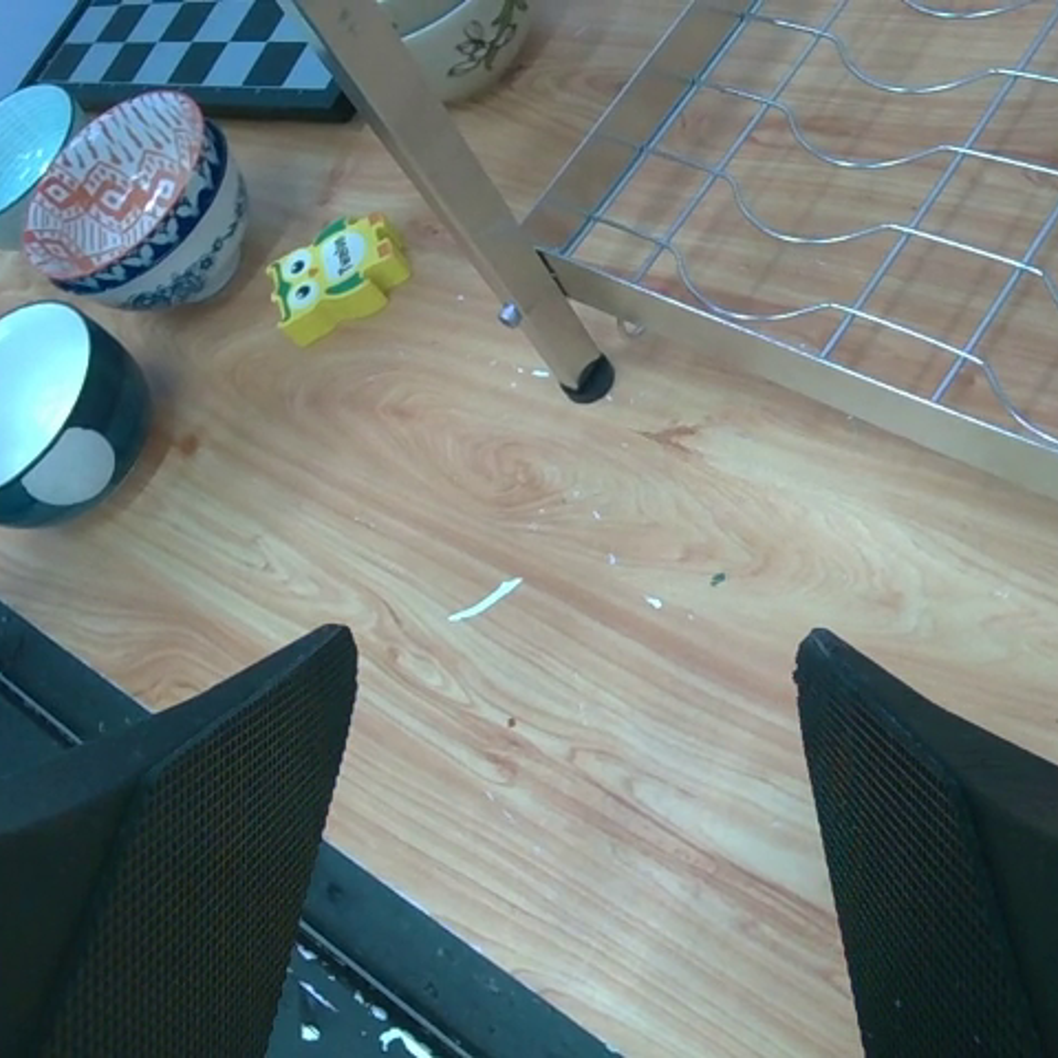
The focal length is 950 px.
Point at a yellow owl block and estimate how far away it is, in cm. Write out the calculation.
Pixel: (336, 276)
Opposite edges: (277, 303), (401, 246)
Size in pixels = √((401 - 277)² + (303 - 246)²) = 136 px
Physical size ≈ 7.1 cm
Distance from the camera = focal length · physical size / size in pixels = 950 · 7.1 / 136 = 49.6 cm
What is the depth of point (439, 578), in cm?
39.4
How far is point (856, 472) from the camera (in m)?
0.348
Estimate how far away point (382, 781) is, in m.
0.365
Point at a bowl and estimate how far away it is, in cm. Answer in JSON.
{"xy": [31, 419], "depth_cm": 45.4}
